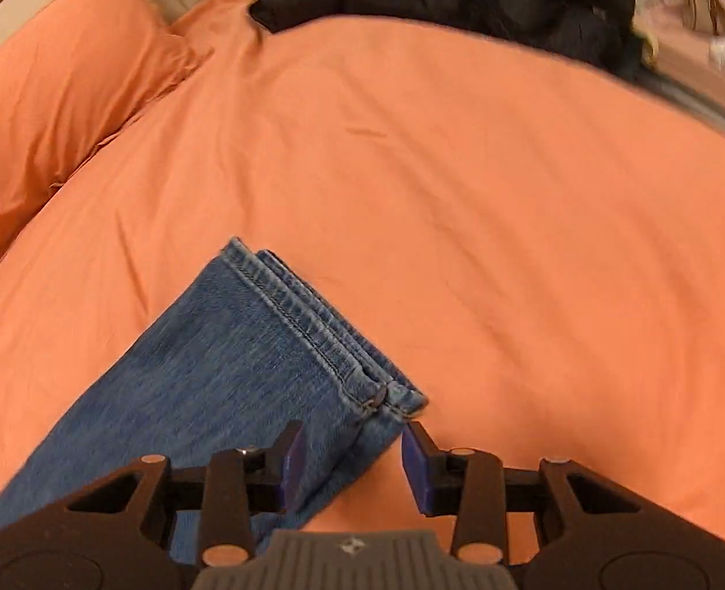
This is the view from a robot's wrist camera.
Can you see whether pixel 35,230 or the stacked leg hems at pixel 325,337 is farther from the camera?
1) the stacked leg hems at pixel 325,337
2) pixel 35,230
2
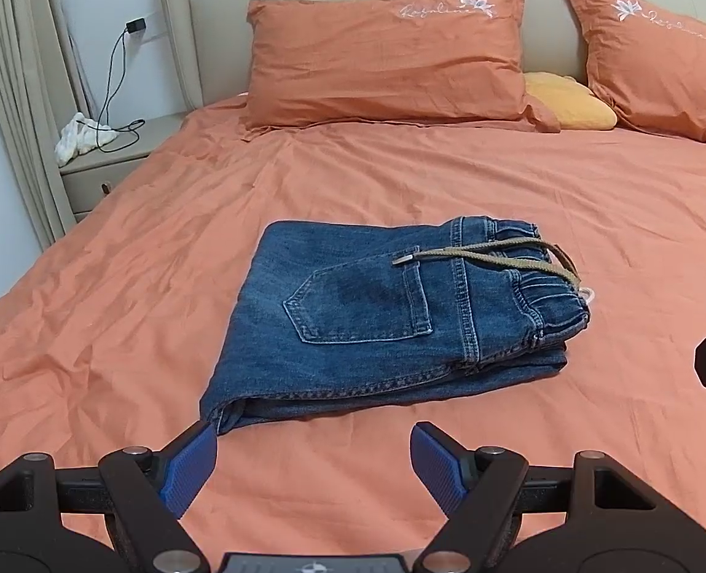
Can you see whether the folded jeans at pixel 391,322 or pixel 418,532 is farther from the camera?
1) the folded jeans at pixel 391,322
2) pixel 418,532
1
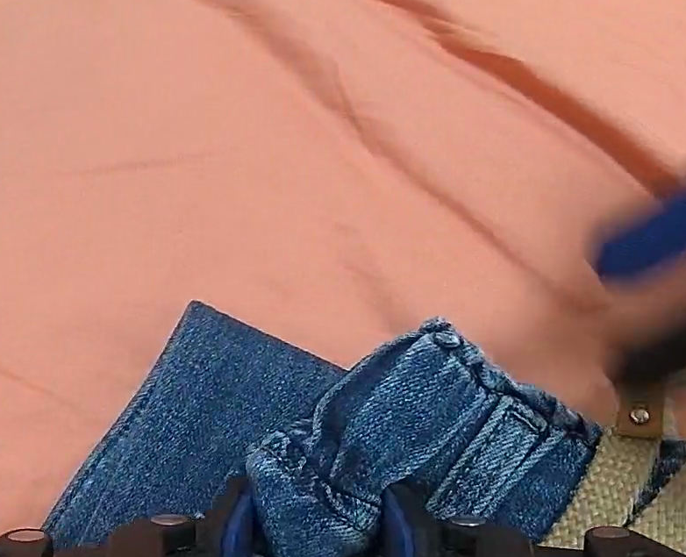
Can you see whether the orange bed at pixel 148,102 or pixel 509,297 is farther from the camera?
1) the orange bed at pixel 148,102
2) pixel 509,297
1
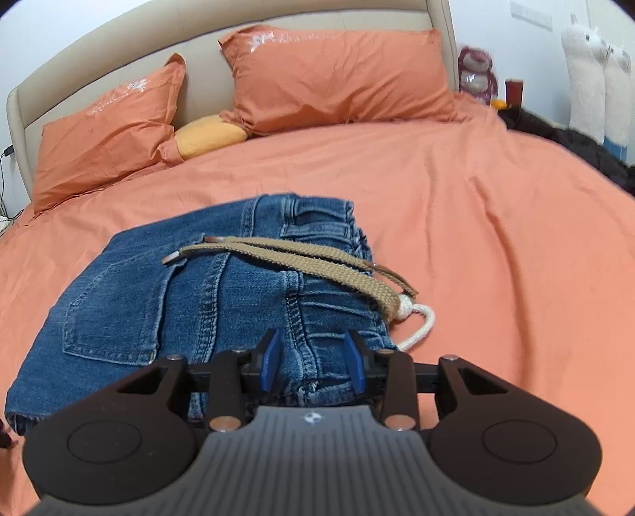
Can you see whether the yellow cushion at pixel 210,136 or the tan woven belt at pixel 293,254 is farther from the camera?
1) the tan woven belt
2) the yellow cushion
2
